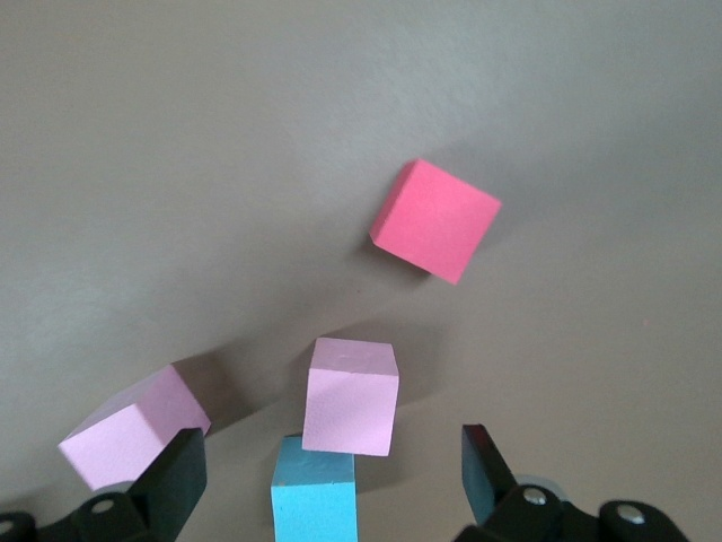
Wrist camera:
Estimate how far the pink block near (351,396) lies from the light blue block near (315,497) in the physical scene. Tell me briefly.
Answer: approx 8.1 cm
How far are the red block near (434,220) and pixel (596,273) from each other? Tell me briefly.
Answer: 15.7 cm
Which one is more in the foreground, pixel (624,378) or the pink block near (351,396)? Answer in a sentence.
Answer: The pink block near (351,396) is nearer.
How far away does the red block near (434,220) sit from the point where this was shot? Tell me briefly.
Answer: Roughly 27.0 cm.
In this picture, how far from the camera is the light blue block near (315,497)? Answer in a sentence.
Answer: Its depth is about 30.3 cm.
